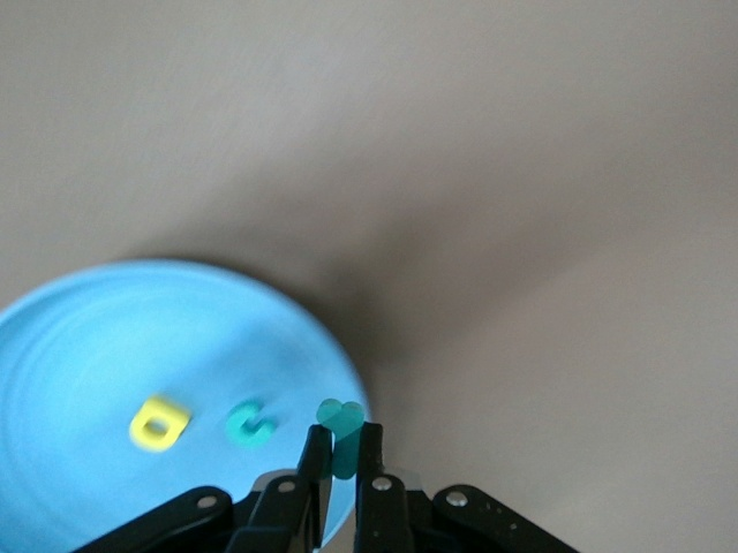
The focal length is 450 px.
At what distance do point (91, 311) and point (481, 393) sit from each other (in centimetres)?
21.2

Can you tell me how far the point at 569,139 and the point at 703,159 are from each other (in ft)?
0.274

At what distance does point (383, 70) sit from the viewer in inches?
8.29

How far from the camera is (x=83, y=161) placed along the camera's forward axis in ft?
0.662

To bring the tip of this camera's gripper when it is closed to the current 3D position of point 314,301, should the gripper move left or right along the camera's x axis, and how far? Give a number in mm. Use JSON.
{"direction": "left", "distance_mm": 20}

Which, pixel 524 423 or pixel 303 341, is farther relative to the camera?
pixel 524 423

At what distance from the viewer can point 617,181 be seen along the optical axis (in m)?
0.243

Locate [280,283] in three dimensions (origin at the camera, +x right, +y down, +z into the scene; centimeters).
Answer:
(-4.7, 0.1, 23.0)

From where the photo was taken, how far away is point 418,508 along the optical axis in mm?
115

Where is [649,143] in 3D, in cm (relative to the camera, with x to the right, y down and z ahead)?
(15.0, -7.5, 24.0)

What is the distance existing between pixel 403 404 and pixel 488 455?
0.069 metres

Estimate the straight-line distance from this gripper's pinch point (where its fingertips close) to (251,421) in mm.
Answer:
94

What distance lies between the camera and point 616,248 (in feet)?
0.833

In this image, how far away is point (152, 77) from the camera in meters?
0.197

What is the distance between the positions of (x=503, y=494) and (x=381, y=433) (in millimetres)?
179

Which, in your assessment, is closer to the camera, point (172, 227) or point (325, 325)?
point (172, 227)

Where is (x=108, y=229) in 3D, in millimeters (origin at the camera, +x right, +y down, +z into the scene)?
(-125, -25, 211)

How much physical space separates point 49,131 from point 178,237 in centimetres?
7.0

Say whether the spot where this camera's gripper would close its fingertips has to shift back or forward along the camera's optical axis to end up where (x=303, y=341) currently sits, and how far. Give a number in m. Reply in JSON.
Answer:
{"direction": "forward", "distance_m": 0.062}

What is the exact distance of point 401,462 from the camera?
27.0 centimetres

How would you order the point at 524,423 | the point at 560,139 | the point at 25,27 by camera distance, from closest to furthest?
the point at 25,27 → the point at 560,139 → the point at 524,423

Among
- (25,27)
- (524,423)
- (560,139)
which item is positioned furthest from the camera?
(524,423)

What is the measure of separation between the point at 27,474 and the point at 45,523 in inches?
1.17

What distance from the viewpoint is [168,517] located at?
0.102 m

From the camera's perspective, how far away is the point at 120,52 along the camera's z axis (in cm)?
19.3

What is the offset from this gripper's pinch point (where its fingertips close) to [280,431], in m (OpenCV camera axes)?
(-0.040, 0.019, 0.079)
